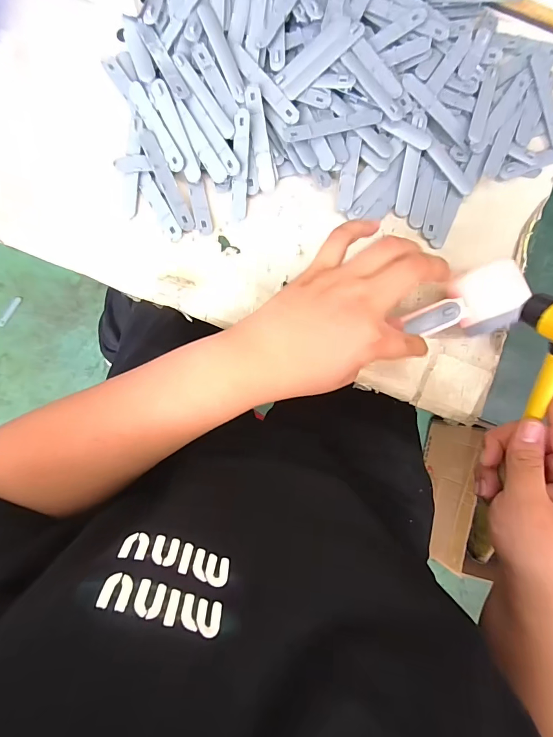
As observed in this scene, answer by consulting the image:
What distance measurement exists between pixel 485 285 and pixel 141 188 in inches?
12.61

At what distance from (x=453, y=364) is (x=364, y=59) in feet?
0.968

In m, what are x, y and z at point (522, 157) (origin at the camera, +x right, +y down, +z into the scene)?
(0.239, -0.206, 0.355)

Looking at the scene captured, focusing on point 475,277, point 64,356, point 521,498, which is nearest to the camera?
point 521,498

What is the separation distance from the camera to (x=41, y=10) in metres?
0.338

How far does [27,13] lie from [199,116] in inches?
7.42

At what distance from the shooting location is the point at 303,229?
13.89 inches

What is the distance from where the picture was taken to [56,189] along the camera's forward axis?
33.9 cm

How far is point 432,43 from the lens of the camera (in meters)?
0.346

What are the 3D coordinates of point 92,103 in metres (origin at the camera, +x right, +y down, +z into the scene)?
(-0.170, -0.244, 0.337)

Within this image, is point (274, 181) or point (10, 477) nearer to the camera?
point (10, 477)

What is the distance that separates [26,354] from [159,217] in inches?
35.99

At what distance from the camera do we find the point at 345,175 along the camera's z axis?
34.4cm

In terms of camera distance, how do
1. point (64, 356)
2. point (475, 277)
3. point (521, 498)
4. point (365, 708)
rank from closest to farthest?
point (365, 708) < point (521, 498) < point (475, 277) < point (64, 356)

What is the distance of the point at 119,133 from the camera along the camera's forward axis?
338mm

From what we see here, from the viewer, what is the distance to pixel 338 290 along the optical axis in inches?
9.78

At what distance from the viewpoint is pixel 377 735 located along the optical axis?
0.191m

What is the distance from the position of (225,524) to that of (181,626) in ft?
0.232

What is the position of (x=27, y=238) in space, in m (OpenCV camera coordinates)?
(-0.227, -0.118, 0.333)

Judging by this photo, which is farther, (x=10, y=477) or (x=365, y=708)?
(x=10, y=477)

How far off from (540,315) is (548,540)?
0.493 ft

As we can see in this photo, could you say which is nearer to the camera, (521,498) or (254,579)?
(254,579)

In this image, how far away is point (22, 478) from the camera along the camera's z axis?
265 mm
